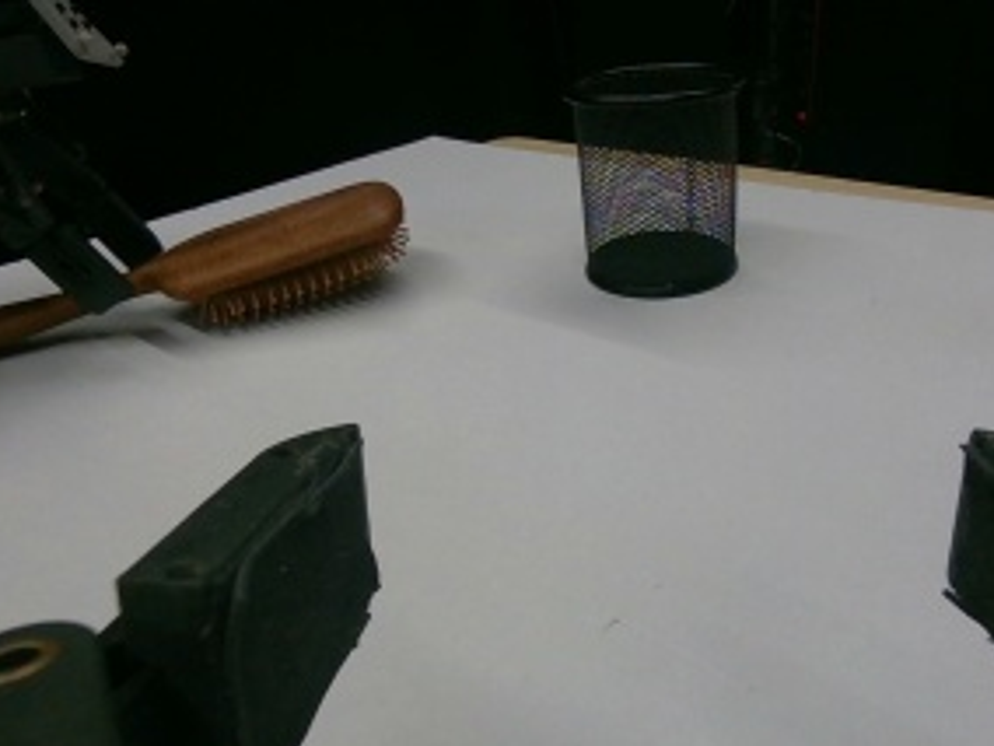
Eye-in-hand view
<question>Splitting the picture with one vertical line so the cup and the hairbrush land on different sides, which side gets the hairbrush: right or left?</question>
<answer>left</answer>
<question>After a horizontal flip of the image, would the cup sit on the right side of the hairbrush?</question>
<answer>no</answer>
